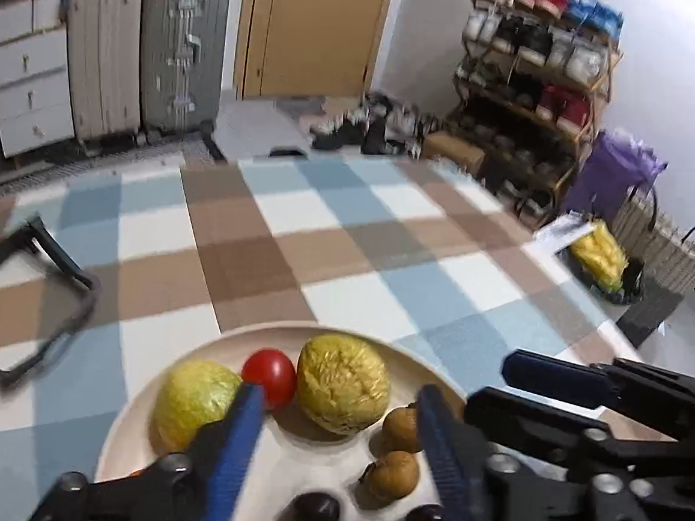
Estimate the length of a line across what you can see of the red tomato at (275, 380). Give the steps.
Physical span ≈ 3.1 cm
Edges: (253, 352), (291, 400)
Apparent span = √((291 - 253)² + (400 - 352)²) = 61 px
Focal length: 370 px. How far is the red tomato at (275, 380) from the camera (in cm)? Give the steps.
Depth = focal length × physical span / apparent span = 370 × 3.1 / 61 = 18.8 cm
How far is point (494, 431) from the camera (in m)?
0.124
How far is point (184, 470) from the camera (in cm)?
7.3
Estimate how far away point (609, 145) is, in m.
0.975
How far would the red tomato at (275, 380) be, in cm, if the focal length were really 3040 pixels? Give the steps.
Depth = focal length × physical span / apparent span = 3040 × 3.1 / 61 = 154.5 cm
